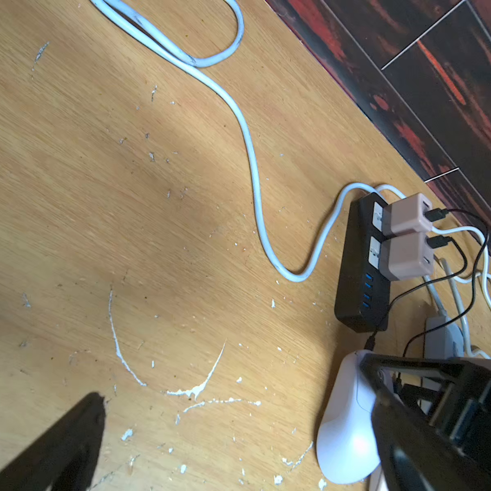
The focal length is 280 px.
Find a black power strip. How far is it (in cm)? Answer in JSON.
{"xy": [363, 285], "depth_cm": 28.9}
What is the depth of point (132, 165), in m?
0.224
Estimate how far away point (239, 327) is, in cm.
23.7
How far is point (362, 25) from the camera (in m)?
0.370
